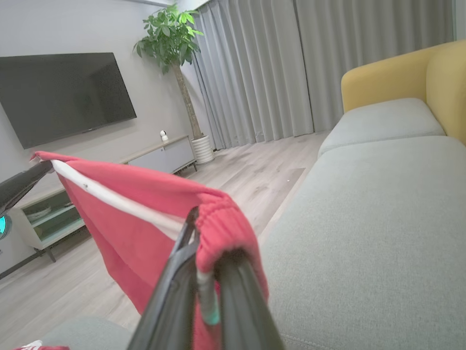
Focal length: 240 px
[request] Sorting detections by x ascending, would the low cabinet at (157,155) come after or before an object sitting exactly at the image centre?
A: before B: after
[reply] A: before
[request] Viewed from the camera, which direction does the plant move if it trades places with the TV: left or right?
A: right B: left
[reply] B: left
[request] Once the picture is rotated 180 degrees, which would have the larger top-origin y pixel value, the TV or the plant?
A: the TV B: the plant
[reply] B: the plant
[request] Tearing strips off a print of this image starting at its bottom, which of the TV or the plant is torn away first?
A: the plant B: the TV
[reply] B: the TV
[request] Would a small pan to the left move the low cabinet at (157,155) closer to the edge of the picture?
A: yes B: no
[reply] B: no
